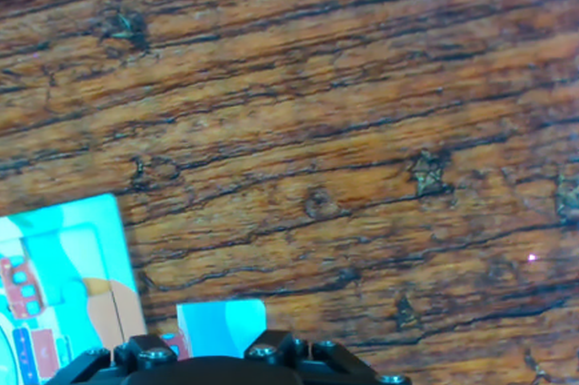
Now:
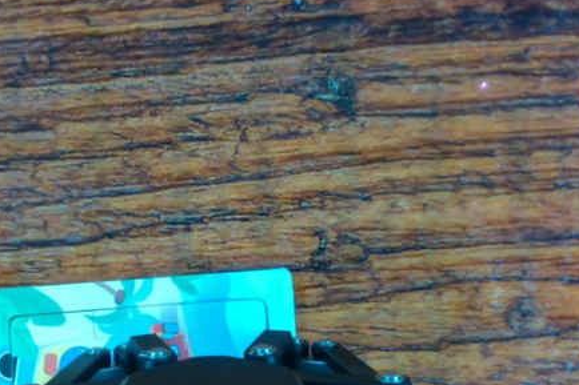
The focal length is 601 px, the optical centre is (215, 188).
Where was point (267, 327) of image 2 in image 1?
[100, 246]
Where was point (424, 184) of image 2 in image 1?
[218, 101]
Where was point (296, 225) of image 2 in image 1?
[114, 155]
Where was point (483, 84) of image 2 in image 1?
[256, 3]
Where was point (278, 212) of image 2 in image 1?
[96, 145]
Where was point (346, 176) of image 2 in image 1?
[149, 105]
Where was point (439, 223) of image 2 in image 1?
[235, 134]
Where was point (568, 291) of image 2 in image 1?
[354, 176]
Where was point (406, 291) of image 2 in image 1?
[216, 197]
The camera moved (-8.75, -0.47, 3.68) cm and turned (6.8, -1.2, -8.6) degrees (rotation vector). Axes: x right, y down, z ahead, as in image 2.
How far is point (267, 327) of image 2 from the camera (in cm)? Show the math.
Match in image 1: (100, 246)
Lens distortion: small
With the camera's turn undone = (100, 246) rotated by (-6.8, 1.2, 8.6) degrees = (98, 301)
Shift in x = 98 - 267 = -169 px
Pixels from centre = 98 - 215 = -117 px
Depth = (focal length * move right - pixels from centre * move ahead) / shift = (601 * (-8.75) - (-117) * 3.68) / (-169) = (-5258.75 - (-430.56)) / (-169) = -4828.19 / (-169) = 28.6 cm
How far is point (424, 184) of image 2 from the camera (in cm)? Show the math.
Match in image 1: (218, 101)
Lens distortion: small
With the camera's turn undone = (218, 101) rotated by (-6.8, 1.2, 8.6) degrees = (238, 175)
Shift in x = 238 - 424 = -186 px
Pixels from centre = 238 - 215 = 23 px
Depth = (focal length * move right - pixels from centre * move ahead) / shift = (601 * (-8.75) - 23 * 3.68) / (-186) = (-5258.75 - 84.64) / (-186) = -5343.39 / (-186) = 28.7 cm
